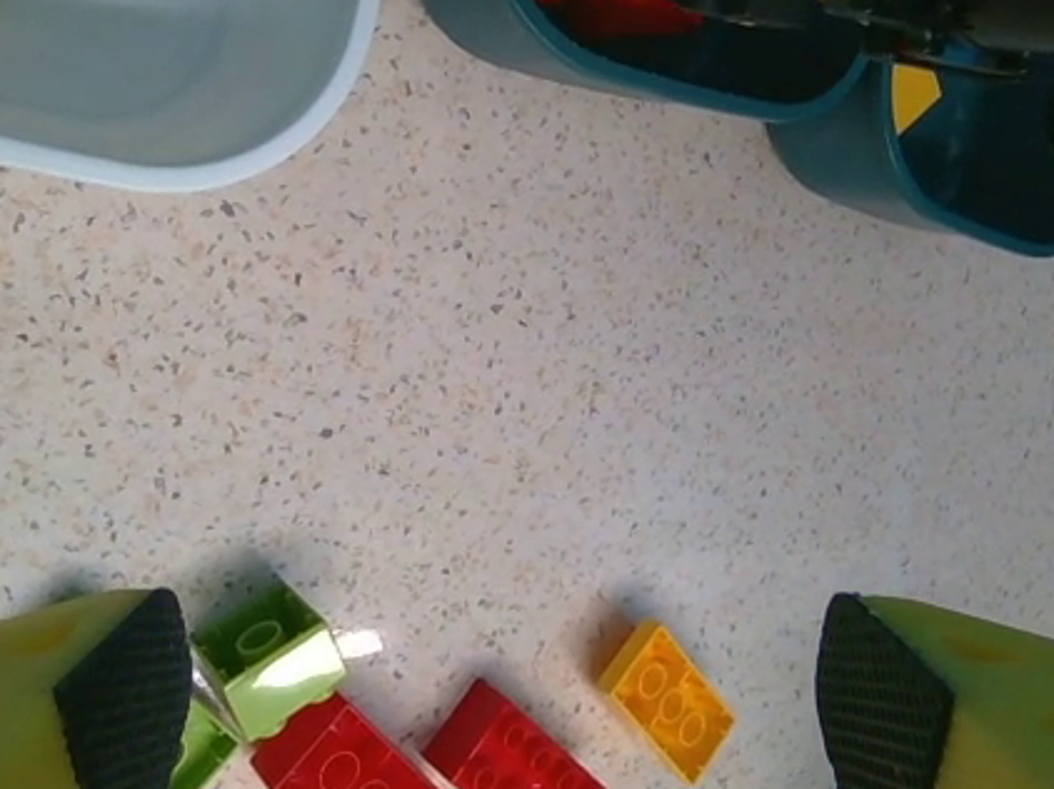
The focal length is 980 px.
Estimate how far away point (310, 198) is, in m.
0.288
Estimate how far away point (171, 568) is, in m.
0.273
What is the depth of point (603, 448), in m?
0.358
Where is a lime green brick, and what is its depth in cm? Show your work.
Pixel: (275, 660)
Endpoints: (222, 692), (326, 626)
Span in pixels = √((326 − 222)² + (692 − 626)²) = 123 px
Actual span ≈ 3.1 cm
Distance from the camera = focal length × actual span ÷ span in pixels = 980 × 3.1 ÷ 123 = 24.7 cm
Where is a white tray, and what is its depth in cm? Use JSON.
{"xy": [181, 36], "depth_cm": 26.1}
